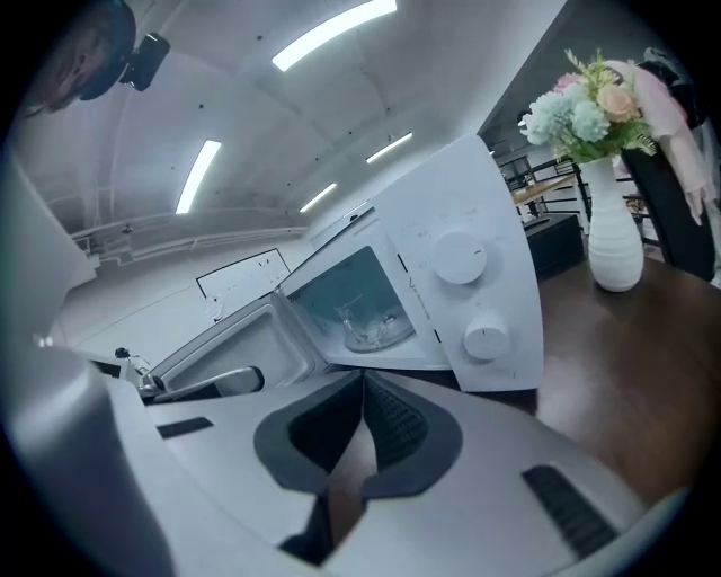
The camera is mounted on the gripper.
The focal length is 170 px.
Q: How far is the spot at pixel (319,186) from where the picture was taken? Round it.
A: 4.7 metres.
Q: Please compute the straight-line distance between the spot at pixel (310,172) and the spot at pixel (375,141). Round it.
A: 2.1 metres.
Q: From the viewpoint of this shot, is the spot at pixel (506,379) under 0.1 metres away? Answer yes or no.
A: No.
